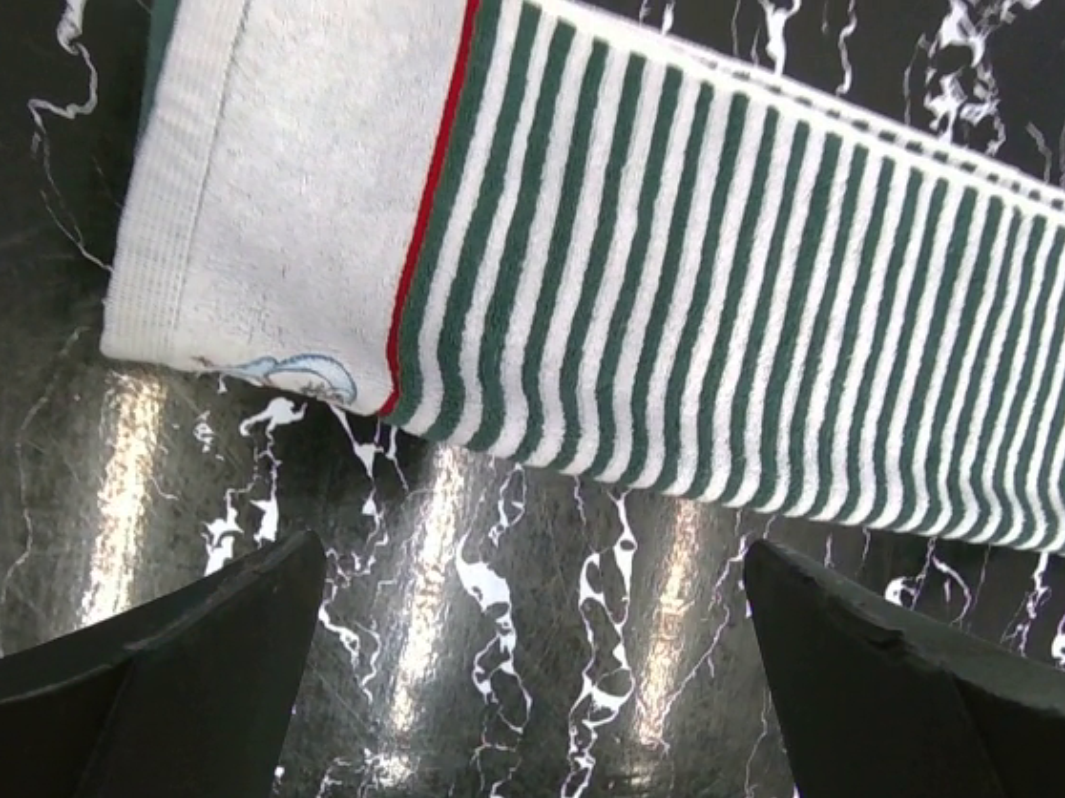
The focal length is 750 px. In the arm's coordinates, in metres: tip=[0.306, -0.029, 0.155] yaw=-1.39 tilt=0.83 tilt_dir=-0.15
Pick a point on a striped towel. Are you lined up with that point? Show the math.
Striped towel: pixel (542, 233)
Spot straight below the gripper: (411, 477)
Error right in the image ≈ 0.048 m
Error up in the image ≈ 0.093 m
Image right, in the arm's axes = (cos(yaw), sin(yaw)) = (cos(-1.39), sin(-1.39)) = (0.180, -0.984)
Image up, in the arm's axes = (-sin(yaw), cos(yaw)) = (0.984, 0.180)
Move = error right × image right + error up × image up = 0.048 × (0.180, -0.984) + 0.093 × (0.984, 0.180) = (0.100, -0.030) m
Target = tip + move = (0.306, -0.029) + (0.100, -0.030) = (0.406, -0.059) m
Distance to move = √(0.100² + (-0.030)²) = 0.104 m
Lined up (within 0.02 m)? 0.104 ≥ 0.02, so no
